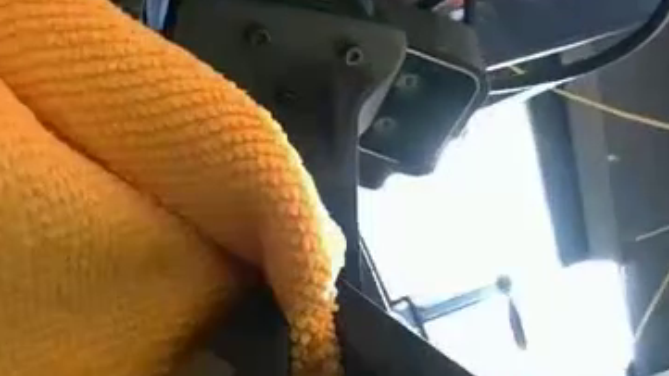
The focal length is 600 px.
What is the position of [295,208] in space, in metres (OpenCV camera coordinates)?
(-0.006, 0.003, 0.088)

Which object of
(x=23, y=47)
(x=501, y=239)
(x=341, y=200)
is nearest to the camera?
(x=23, y=47)

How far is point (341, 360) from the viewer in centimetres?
7.9

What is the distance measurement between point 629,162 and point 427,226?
1027mm

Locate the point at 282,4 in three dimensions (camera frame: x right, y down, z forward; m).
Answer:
(-0.012, -0.041, 0.136)

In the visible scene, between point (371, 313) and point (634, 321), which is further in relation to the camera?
point (634, 321)

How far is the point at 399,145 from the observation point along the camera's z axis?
7.63 inches

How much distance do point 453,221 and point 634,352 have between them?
3.852 feet

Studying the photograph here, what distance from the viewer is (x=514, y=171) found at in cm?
320.5

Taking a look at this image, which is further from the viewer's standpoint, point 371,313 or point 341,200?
point 341,200

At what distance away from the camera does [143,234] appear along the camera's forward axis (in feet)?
0.292

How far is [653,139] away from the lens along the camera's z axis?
315.0 cm

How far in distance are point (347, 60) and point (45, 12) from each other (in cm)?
7.1

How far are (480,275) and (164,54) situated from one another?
10.844 feet

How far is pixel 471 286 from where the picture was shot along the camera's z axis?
3271 millimetres

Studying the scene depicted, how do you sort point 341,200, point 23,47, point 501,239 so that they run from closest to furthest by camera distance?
point 23,47, point 341,200, point 501,239

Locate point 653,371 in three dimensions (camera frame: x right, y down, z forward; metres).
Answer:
(1.662, 0.970, 3.349)

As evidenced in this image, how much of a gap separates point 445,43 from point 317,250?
112mm

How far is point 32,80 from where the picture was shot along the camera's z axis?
0.276 ft

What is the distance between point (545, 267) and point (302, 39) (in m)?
3.330

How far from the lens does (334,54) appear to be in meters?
0.138

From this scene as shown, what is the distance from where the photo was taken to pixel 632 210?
3.206 meters

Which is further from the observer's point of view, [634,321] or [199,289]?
[634,321]
